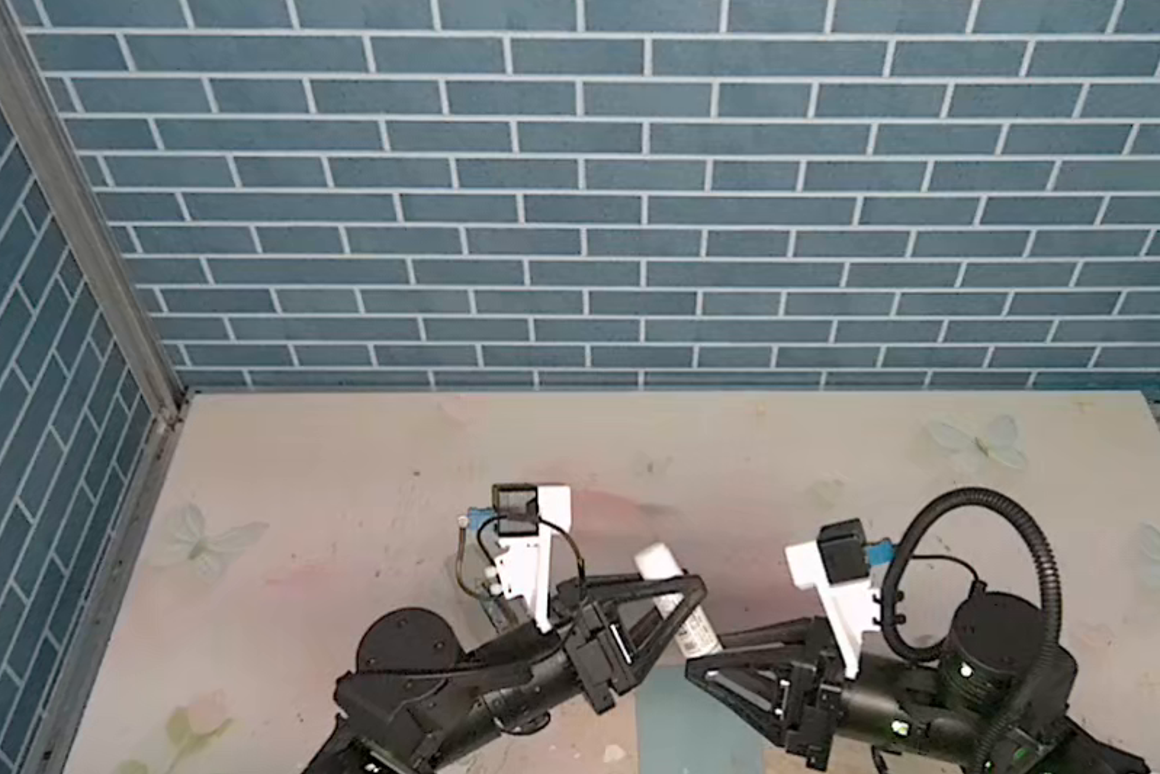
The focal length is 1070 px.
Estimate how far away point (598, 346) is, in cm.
123.0
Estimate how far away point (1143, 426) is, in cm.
123.6
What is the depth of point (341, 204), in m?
1.08
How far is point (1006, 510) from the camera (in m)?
0.55
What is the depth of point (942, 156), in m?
1.04
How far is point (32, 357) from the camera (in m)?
1.01
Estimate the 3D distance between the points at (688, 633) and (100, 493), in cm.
76.4
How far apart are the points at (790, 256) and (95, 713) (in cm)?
81.5
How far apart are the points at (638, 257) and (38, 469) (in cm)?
62.5
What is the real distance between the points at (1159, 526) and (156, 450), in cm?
112.6
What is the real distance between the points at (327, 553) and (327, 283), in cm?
29.6
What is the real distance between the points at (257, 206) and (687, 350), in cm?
48.6
